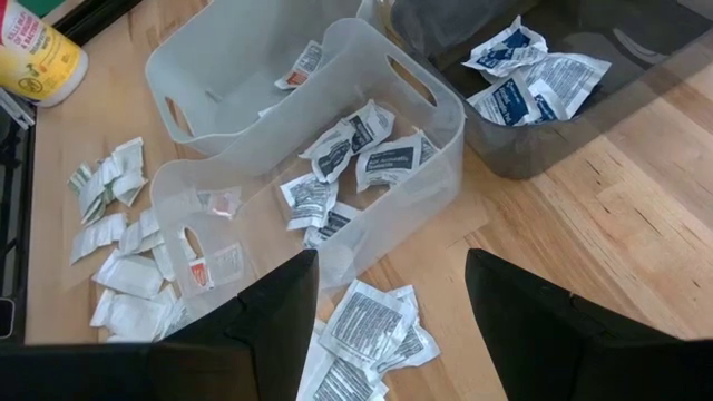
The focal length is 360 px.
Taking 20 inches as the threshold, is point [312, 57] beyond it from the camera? No
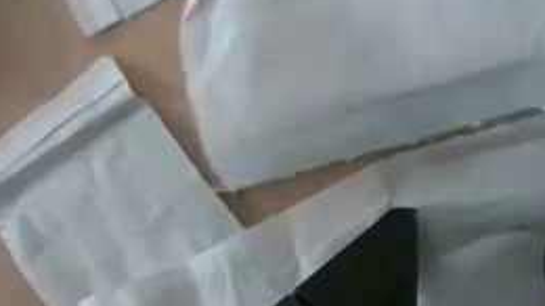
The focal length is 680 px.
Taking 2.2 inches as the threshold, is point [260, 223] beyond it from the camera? Yes
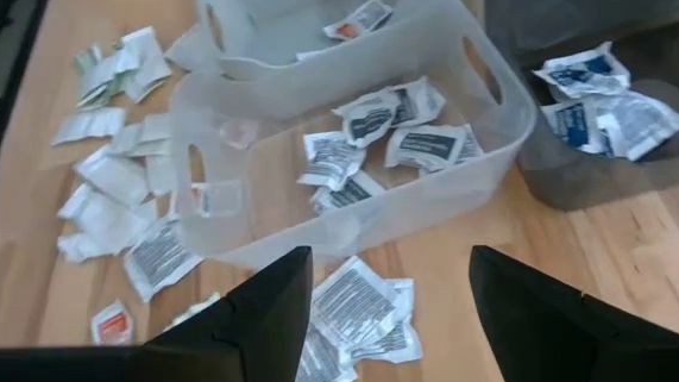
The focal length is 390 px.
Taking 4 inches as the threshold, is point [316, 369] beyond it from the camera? Yes
